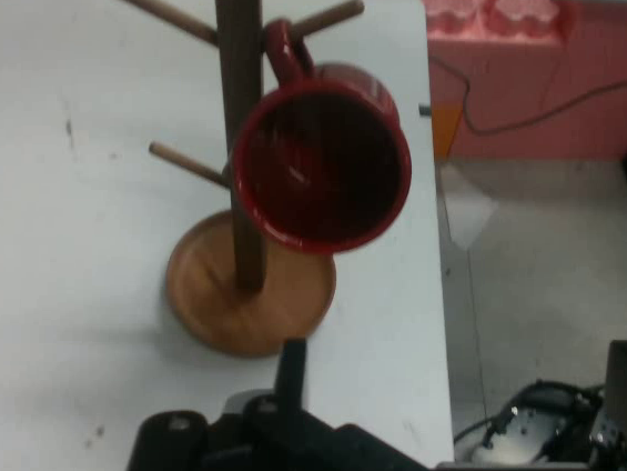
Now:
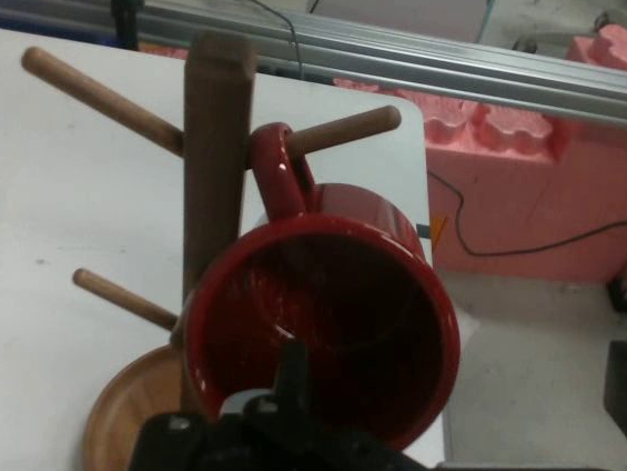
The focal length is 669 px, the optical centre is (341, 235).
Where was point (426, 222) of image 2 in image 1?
[428, 104]
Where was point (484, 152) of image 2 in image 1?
[494, 39]
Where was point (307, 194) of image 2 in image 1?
[309, 70]
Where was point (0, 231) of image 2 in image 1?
[78, 134]
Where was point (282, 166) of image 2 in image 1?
[286, 46]
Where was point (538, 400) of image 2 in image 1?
[554, 268]
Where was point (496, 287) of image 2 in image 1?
[515, 169]
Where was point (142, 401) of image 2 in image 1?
[205, 254]
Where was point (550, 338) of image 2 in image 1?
[567, 212]
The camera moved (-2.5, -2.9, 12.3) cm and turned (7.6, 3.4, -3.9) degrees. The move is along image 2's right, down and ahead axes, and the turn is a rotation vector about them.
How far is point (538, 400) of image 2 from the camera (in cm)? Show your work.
Match in image 1: (554, 268)
Lens distortion: small
With the camera's turn undone = (554, 268) rotated by (-7.6, -3.4, 3.9) degrees = (508, 370)
Shift in x = 508 - 538 = -30 px
Pixels from centre = 508 - 341 = 167 px
Depth = (focal length * move right - pixels from centre * move ahead) / shift = (669 * (-2.5) - 167 * 12.3) / (-30) = (-1672.5 - 2054.1) / (-30) = -3726.6 / (-30) = 124.2 cm
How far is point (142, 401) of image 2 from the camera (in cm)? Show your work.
Match in image 1: (205, 254)
Lens distortion: small
With the camera's turn undone = (205, 254) rotated by (-7.6, -3.4, 3.9) degrees = (157, 334)
Shift in y = 334 - 401 = -67 px
Pixels from centre = 334 - 235 = 99 px
Depth = (focal length * move down - pixels from centre * move ahead) / shift = (669 * (-2.9) - 99 * 12.3) / (-67) = (-1940.1 - 1217.7) / (-67) = -3157.8 / (-67) = 47.1 cm
